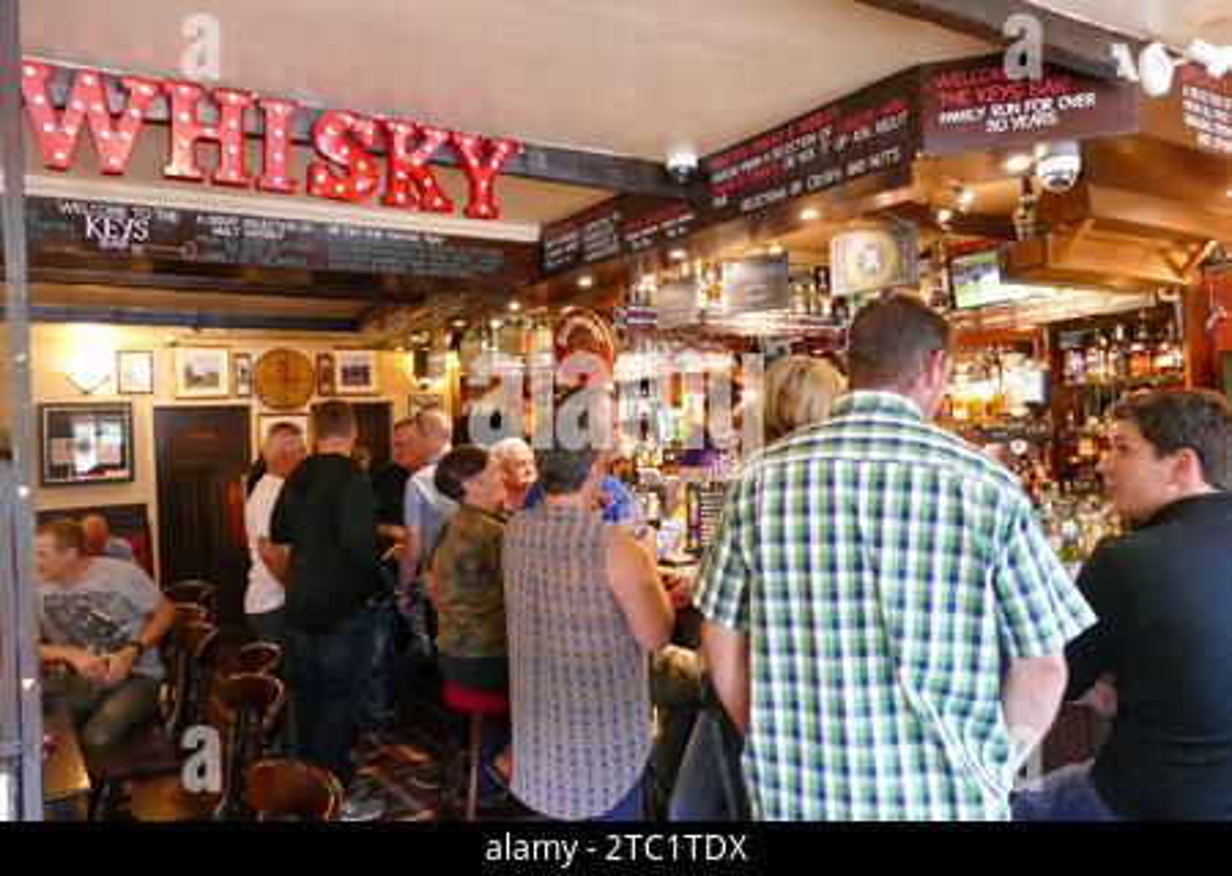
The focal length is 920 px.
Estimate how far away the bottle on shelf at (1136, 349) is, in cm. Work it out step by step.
Edge pixels: (1139, 326), (1139, 380)
Real size ~ 36.0 cm
Size in the image = 380 - 326 = 54 px
Distance = focal length * real size / size in the image = 920 * 36.0 / 54 = 613.3 cm
